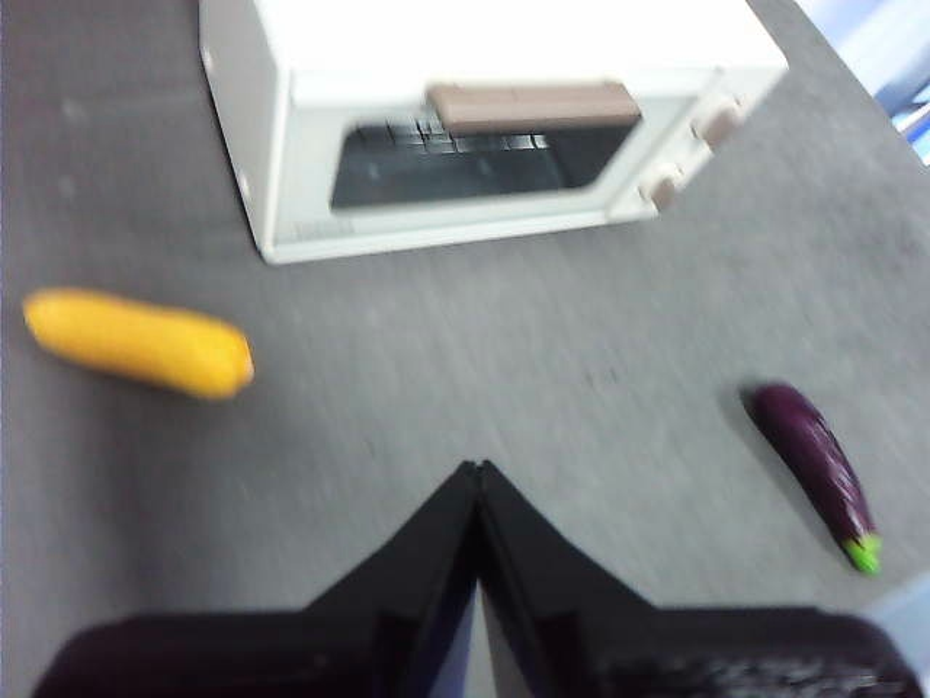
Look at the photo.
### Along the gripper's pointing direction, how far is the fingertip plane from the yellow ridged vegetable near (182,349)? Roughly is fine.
about 28 cm

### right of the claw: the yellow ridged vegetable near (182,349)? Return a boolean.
false

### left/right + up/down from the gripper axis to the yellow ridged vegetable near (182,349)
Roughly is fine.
left by 18 cm, down by 7 cm

